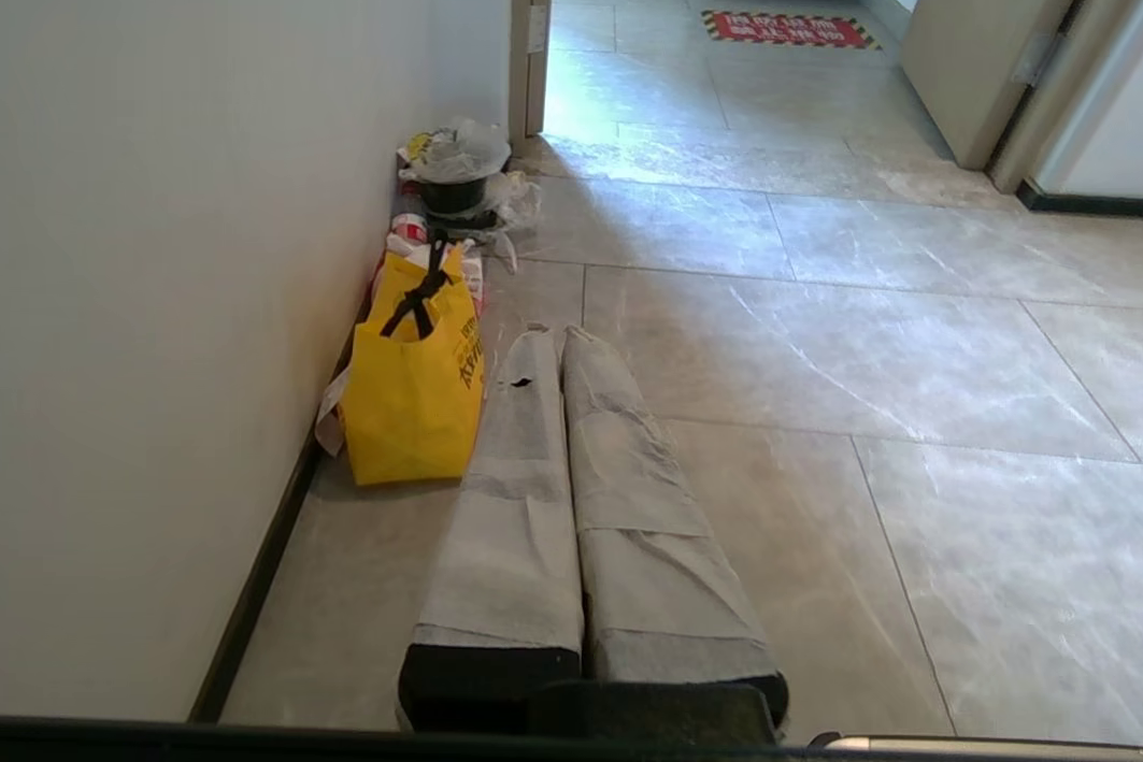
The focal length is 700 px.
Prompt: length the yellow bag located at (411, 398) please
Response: ~29.9 centimeters.

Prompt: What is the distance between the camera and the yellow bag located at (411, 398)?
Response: ~82.3 centimeters.

